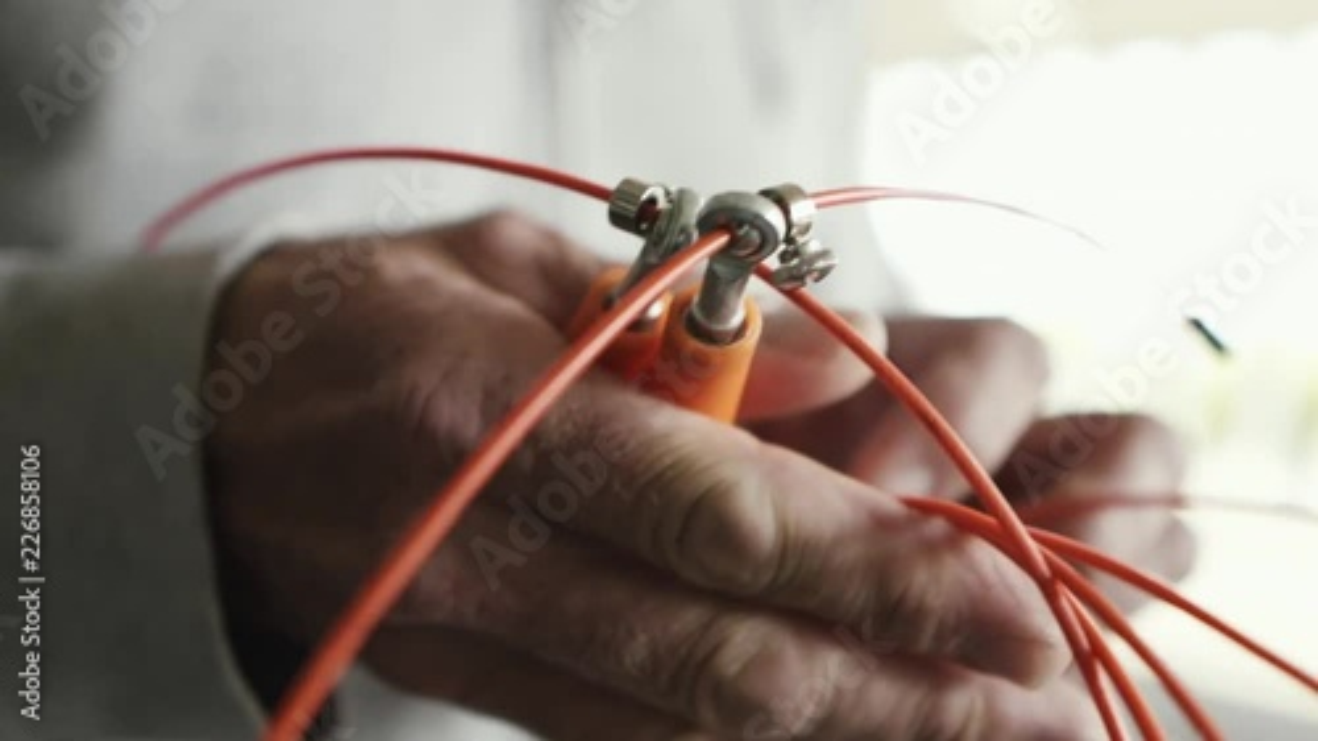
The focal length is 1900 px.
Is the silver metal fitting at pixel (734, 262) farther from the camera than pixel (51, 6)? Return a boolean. False
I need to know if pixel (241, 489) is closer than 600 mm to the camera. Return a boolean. True
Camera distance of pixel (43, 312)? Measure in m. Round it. 0.38 m
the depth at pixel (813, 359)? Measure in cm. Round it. 38 cm
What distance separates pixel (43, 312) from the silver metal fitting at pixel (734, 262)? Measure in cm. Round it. 15 cm
